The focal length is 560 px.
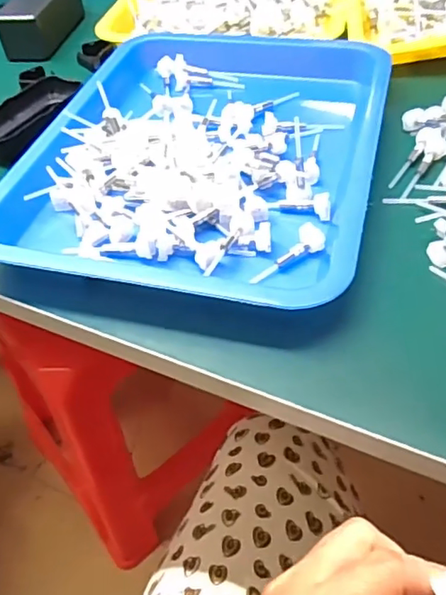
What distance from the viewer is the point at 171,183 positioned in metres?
0.395

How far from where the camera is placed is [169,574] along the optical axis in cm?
48.1

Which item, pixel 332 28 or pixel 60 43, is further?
pixel 60 43

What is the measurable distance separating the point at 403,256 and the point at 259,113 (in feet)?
0.623

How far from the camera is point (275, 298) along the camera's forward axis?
31.6 centimetres

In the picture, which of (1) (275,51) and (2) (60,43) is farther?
(2) (60,43)

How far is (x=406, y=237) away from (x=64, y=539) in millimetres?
952

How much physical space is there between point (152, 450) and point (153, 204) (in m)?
0.796

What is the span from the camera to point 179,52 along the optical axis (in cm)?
54.1

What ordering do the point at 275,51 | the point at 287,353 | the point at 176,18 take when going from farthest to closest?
1. the point at 176,18
2. the point at 275,51
3. the point at 287,353

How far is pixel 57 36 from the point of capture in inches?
24.81

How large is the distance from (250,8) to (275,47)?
0.072 meters

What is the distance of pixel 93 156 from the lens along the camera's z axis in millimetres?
421

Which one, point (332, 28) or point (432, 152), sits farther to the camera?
point (332, 28)

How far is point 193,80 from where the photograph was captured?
52.9 cm

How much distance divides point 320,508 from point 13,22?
58.9 cm

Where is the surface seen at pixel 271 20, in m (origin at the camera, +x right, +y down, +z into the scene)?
(0.051, -0.288, 0.570)

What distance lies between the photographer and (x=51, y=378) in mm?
704

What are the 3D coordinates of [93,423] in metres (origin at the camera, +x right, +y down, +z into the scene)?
(-0.168, 0.162, 0.729)

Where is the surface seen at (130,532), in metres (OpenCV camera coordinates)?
(-0.153, 0.385, 0.933)

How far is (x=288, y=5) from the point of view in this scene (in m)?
0.588

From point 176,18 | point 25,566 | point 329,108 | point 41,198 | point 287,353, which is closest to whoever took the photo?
point 287,353
